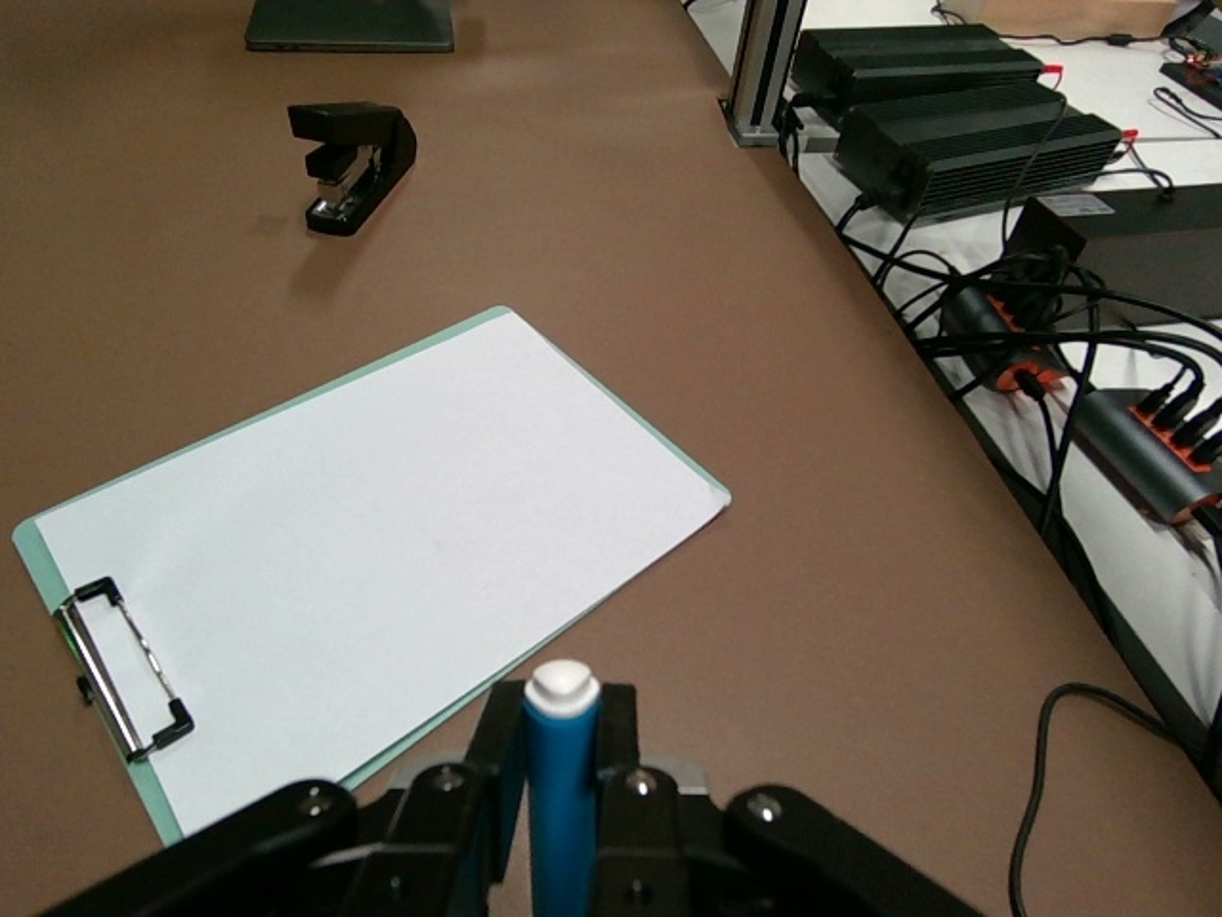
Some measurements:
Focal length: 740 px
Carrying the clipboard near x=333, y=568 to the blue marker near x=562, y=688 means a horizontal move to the right in the frame.
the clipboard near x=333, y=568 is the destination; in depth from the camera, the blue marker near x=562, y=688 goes farther
